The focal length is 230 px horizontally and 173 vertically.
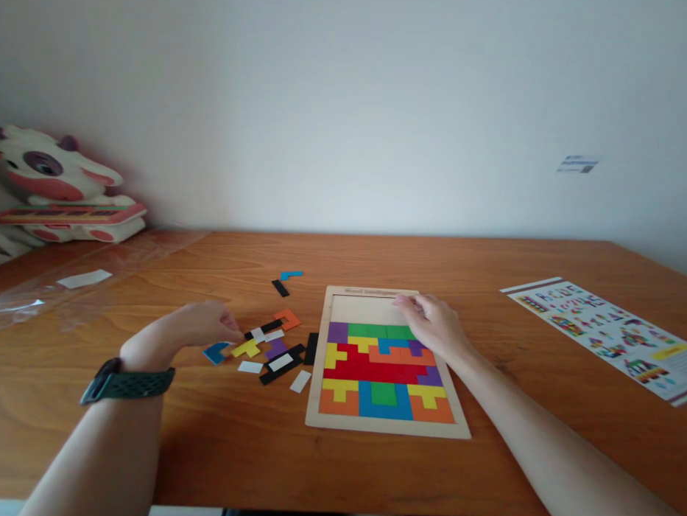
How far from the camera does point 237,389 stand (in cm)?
27.3

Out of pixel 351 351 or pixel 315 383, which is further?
pixel 351 351

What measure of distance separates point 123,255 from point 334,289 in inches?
21.28

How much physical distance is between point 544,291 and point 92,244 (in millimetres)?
1108

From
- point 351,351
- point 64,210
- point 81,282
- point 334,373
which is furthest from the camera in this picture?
point 64,210

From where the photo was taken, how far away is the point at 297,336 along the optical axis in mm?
347

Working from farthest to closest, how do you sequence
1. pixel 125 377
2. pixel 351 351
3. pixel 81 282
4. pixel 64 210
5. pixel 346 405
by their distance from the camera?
1. pixel 64 210
2. pixel 81 282
3. pixel 351 351
4. pixel 346 405
5. pixel 125 377

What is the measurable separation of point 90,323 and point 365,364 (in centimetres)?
45.6

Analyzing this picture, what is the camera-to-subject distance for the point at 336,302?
0.415 metres

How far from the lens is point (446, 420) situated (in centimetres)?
25.8

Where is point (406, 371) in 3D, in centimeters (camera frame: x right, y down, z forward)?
(8.3, 20.1, 30.7)

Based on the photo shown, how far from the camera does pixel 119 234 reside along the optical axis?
57.0 cm

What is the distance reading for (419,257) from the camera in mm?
570

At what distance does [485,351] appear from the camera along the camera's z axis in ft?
1.138

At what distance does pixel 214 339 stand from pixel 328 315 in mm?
177

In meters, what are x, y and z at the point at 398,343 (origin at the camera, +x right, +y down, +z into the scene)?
(0.081, 0.170, 0.345)

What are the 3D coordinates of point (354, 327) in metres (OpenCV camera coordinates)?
(0.016, 0.149, 0.365)

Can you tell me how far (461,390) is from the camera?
0.945 ft

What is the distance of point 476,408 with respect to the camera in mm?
271

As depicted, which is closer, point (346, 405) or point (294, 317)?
point (346, 405)

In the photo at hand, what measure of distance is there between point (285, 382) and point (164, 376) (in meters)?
0.137

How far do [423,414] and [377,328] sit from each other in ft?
0.462

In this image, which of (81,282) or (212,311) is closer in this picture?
(212,311)
